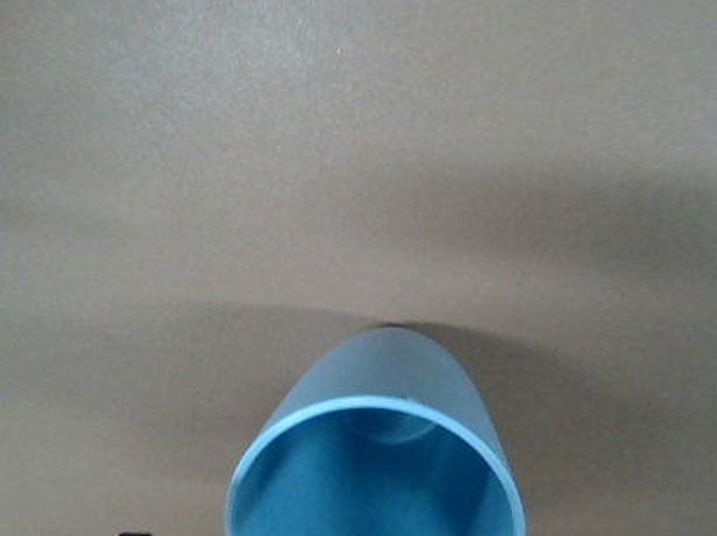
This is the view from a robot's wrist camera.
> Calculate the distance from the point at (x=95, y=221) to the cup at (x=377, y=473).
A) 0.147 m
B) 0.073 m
A) 0.147 m
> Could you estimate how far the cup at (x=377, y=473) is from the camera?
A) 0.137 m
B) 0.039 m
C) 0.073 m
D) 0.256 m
D) 0.256 m
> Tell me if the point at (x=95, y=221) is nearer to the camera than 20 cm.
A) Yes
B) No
B) No
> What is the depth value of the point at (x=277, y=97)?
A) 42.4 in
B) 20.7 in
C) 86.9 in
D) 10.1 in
D) 10.1 in
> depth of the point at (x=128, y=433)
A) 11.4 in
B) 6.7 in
A) 11.4 in
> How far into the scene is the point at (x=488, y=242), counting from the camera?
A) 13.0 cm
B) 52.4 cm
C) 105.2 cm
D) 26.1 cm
D) 26.1 cm
